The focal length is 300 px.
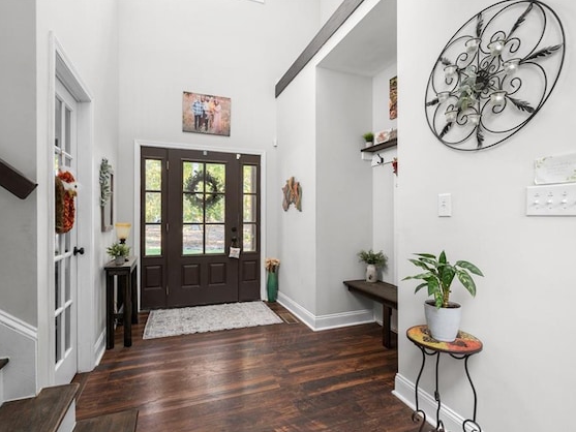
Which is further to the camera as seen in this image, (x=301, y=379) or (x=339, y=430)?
(x=301, y=379)

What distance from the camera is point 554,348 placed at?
4.21ft

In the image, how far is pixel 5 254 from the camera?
1.30m

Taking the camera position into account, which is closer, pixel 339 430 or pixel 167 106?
pixel 339 430

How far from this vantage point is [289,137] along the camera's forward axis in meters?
3.93

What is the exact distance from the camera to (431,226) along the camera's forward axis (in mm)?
1835

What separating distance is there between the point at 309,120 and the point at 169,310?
289cm

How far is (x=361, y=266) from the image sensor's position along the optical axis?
3426 mm

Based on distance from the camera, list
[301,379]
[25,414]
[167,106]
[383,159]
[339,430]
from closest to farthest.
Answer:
[25,414] < [339,430] < [301,379] < [383,159] < [167,106]

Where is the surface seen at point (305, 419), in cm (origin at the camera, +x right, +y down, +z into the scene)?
(10, 122, 180)

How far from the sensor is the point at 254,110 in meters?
4.33

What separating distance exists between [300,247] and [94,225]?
2124mm

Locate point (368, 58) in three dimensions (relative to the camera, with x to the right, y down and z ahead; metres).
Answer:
(0.81, -1.60, 3.05)

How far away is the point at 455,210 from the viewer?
1683 mm

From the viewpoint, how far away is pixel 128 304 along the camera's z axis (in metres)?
2.64

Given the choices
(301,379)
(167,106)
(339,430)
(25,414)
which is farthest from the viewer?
(167,106)

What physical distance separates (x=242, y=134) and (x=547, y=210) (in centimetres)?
362

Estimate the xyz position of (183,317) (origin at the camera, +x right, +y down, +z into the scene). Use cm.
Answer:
(-123, 119, 348)

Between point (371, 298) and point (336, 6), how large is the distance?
3.95m

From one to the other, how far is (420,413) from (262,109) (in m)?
3.92

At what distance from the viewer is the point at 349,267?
11.1 ft

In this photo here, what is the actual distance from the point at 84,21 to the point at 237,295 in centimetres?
333

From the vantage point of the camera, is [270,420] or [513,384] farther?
[270,420]
